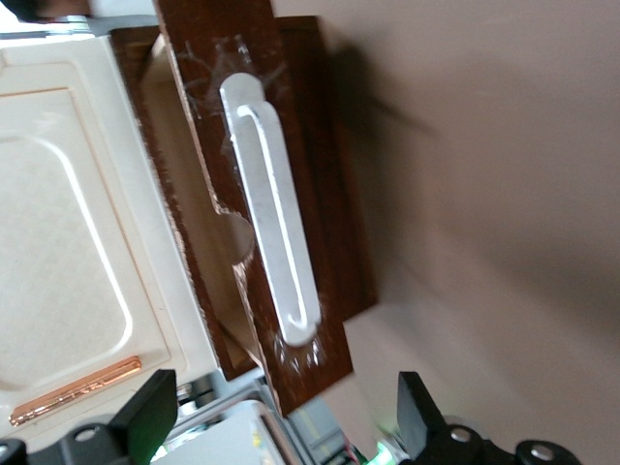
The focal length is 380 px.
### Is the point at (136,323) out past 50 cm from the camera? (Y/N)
N

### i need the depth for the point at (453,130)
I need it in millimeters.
305 mm

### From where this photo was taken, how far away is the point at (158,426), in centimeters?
12.8 cm

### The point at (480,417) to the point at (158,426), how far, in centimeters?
38.0 cm

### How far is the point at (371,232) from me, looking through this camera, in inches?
18.1 in

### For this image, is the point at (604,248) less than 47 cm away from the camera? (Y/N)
Y

